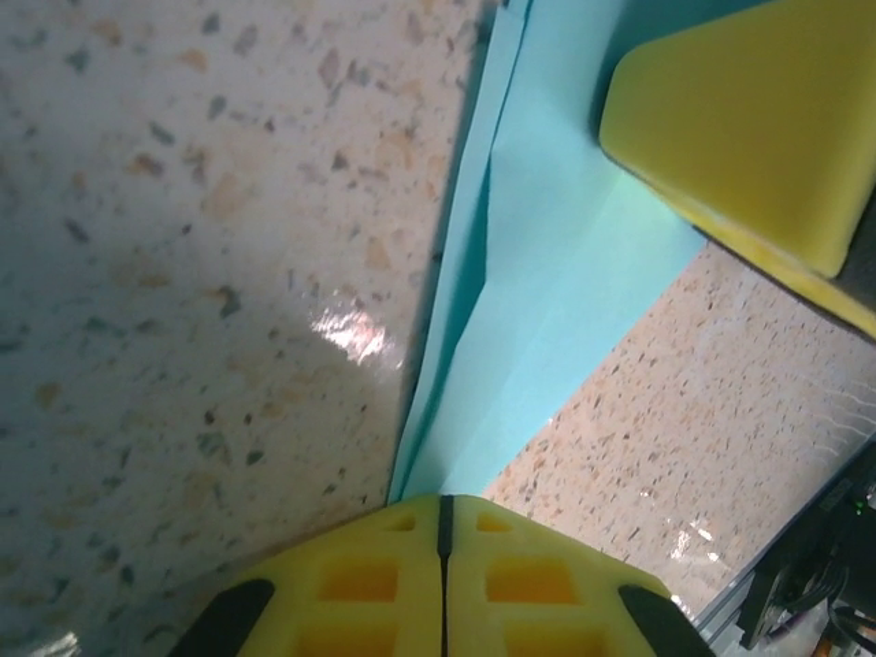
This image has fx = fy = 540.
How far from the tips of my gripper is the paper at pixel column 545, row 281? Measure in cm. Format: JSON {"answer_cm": 4.6}
